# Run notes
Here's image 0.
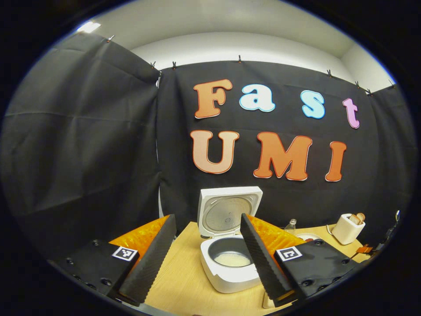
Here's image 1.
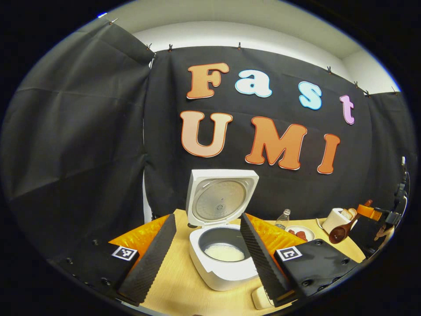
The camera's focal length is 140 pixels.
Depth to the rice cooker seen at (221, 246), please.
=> Depth: 48.6 cm.
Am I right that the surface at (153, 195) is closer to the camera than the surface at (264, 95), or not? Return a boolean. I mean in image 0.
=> False
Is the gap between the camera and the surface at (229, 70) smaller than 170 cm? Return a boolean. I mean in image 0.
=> True
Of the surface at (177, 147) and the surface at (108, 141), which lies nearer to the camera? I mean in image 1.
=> Going with the surface at (108, 141).
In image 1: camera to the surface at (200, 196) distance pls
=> About 36.7 cm from the camera.
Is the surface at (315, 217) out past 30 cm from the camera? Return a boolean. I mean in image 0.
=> True
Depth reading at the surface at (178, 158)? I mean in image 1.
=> The depth is 83.5 cm.
